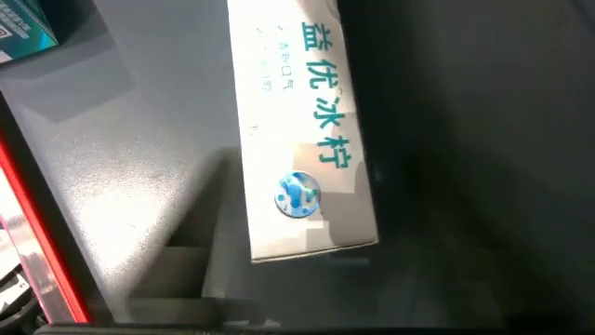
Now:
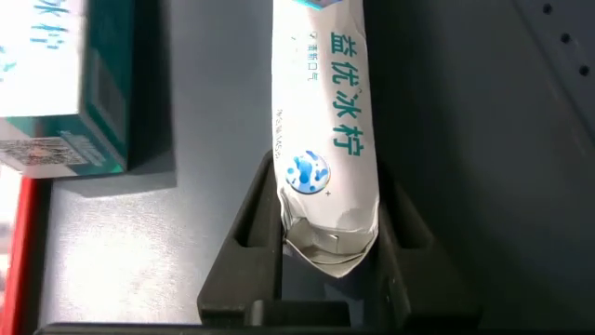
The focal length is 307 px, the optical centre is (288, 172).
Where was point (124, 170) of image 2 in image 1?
[56, 43]
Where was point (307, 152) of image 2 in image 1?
moved
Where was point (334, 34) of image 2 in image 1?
moved
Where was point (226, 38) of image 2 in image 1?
out of view
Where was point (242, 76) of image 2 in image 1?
out of view
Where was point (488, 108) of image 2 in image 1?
out of view
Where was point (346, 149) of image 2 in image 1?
moved
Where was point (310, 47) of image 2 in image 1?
moved
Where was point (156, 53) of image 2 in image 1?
out of view
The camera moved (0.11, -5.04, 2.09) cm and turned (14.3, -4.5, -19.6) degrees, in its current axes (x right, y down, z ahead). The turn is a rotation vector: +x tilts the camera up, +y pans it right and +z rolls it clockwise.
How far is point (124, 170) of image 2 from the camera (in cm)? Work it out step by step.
Same point in image 1: (56, 43)
Lens distortion: small
Corrected for the turn = (56, 43) rotated by (-14.3, 4.5, 19.6) degrees = (146, 73)
Disparity in y = 73 - 170 = -97 px
Pixels from centre = 73 - 172 = -99 px
Depth = (focal length * move down - pixels from centre * move ahead) / disparity = (307 * (-5.04) - (-99) * 2.09) / (-97) = (-1547.28 - (-206.91)) / (-97) = -1340.37 / (-97) = 13.8 cm
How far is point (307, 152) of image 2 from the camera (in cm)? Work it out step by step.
Same point in image 1: it moved, so can't triangulate
Depth by eye ~ 9.6 cm
